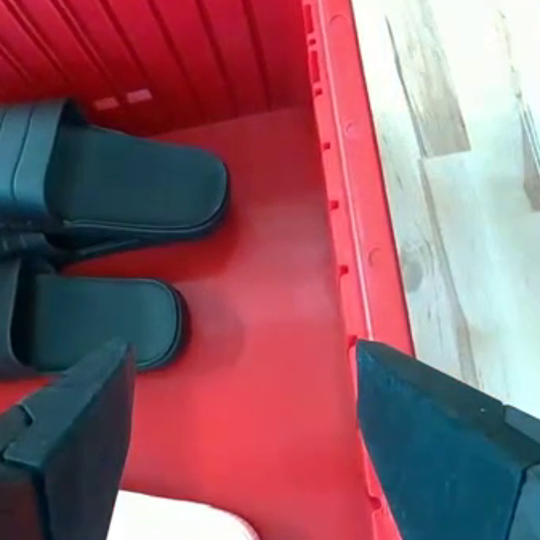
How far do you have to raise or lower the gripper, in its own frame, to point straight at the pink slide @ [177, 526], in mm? Down by 255 mm.
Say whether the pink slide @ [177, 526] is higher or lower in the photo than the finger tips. Lower.
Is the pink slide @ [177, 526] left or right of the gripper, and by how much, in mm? Left by 33 mm.
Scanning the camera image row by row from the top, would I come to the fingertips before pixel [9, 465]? Yes.
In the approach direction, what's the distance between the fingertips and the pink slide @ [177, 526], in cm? About 20.5 cm.
